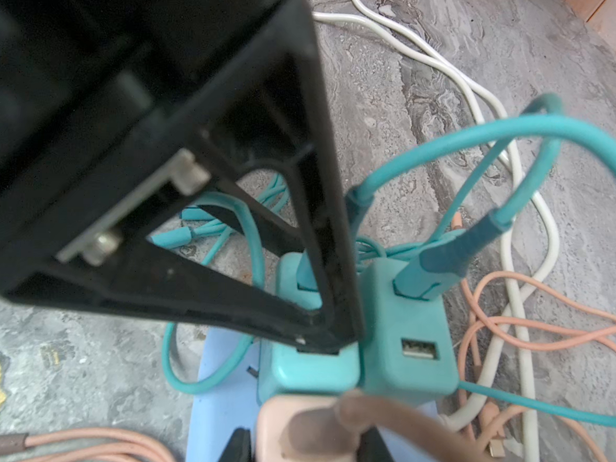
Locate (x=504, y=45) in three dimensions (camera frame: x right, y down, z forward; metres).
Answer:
(0.216, -0.192, 0.408)

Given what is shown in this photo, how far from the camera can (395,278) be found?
111mm

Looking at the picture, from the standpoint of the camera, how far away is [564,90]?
382 mm

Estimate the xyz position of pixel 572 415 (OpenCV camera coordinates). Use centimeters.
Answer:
(12.2, 8.0, 16.5)

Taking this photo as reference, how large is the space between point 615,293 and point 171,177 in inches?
11.82

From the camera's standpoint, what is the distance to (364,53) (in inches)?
13.29

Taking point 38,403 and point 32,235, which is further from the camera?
point 38,403

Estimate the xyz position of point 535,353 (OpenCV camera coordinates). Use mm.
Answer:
(129, 66, 204)

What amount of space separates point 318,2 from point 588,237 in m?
0.314

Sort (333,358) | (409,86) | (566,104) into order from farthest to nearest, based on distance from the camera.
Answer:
(566,104)
(409,86)
(333,358)

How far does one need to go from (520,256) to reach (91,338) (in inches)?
10.19

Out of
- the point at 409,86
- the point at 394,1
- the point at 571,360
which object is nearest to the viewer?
the point at 571,360

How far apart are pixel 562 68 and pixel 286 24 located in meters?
0.487

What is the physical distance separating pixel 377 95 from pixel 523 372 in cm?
22.0

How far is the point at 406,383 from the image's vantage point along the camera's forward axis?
9.6 cm

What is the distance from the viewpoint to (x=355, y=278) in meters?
0.080

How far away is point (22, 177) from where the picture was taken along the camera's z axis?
0.044 metres

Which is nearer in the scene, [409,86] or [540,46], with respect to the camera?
[409,86]

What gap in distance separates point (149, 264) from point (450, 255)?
0.072 metres

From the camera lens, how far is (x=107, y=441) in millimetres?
136

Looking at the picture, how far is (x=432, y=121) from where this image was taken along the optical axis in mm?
303

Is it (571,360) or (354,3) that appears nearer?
(571,360)

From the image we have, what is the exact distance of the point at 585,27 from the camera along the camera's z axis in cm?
48.8
